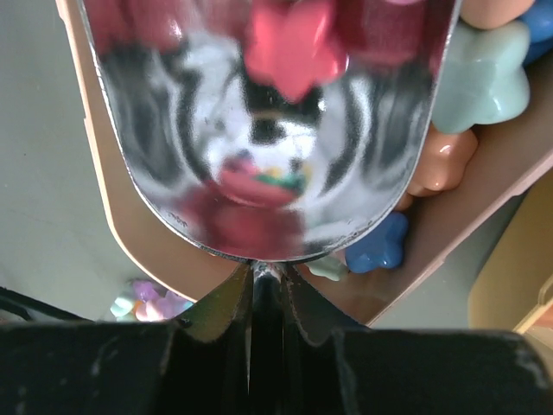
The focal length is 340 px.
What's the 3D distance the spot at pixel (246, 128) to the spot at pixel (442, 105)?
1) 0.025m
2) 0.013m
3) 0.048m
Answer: 3)
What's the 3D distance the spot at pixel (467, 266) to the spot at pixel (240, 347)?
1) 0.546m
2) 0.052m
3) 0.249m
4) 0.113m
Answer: 4)
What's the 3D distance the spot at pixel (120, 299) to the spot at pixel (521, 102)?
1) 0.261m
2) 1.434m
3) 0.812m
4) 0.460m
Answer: 1)
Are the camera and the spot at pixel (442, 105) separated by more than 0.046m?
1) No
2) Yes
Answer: 2)
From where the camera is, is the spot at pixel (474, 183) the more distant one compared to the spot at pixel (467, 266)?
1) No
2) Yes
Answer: 1)
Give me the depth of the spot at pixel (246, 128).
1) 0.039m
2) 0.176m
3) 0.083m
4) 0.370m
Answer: 3)
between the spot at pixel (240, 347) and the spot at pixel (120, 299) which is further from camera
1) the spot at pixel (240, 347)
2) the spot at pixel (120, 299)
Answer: 2)
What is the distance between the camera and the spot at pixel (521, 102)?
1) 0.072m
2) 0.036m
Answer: 1)
